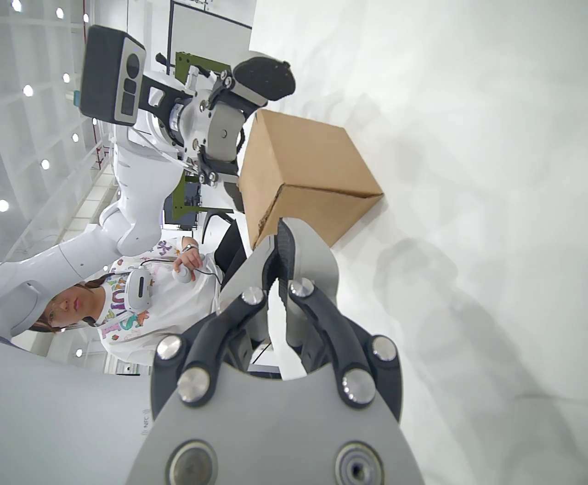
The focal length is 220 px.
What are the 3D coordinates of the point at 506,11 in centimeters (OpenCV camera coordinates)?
(10.2, -10.1, 8.8)

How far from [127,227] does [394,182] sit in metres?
0.49

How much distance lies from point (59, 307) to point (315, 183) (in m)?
0.88

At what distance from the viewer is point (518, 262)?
8.9 cm

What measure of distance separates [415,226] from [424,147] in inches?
1.92

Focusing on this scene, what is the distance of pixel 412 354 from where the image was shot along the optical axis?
136mm

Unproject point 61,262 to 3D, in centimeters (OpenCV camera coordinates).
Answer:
(-46.2, 7.4, 40.5)

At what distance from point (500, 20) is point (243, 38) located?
1313mm

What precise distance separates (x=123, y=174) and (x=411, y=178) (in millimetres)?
417

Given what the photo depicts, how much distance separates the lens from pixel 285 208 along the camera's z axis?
14.6 cm

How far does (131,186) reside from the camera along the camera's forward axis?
37.2cm

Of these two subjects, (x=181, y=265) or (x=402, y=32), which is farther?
(x=181, y=265)

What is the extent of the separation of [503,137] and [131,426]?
1.822 feet

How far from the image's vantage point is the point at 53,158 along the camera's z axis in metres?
3.60

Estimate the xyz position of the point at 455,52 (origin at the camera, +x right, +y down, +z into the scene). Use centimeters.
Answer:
(9.0, -9.5, 11.2)

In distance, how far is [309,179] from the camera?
0.14m

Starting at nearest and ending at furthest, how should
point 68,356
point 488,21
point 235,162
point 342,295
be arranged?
1. point 488,21
2. point 342,295
3. point 235,162
4. point 68,356

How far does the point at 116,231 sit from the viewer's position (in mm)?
425

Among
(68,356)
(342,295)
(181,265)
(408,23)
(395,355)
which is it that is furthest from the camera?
(68,356)

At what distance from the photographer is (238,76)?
0.18 meters

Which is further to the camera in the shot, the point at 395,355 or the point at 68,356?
the point at 68,356

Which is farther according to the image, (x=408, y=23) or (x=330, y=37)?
(x=330, y=37)

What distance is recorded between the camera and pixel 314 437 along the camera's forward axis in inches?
1.85
